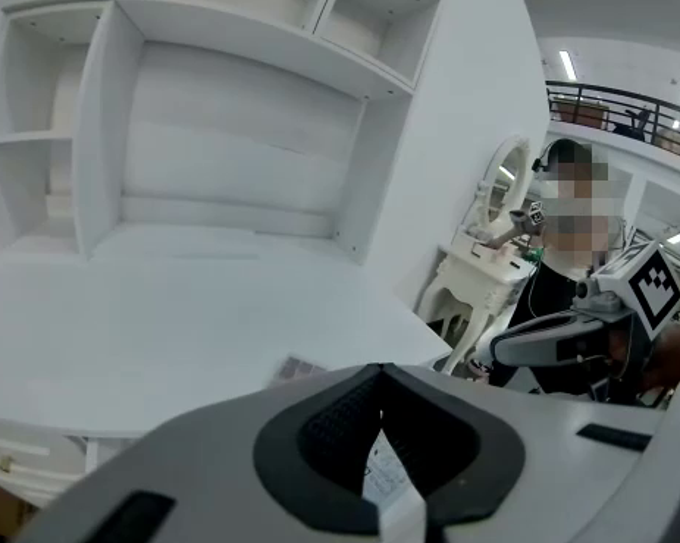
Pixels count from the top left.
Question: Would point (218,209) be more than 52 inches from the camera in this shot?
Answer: no

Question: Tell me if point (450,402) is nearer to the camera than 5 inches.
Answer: yes

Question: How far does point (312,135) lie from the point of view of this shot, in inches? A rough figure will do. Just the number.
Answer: 25

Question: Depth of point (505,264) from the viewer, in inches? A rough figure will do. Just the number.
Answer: 45

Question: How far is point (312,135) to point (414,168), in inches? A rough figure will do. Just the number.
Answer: 19

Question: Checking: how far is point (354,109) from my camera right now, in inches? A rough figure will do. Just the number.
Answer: 25

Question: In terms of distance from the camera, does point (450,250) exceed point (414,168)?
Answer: yes

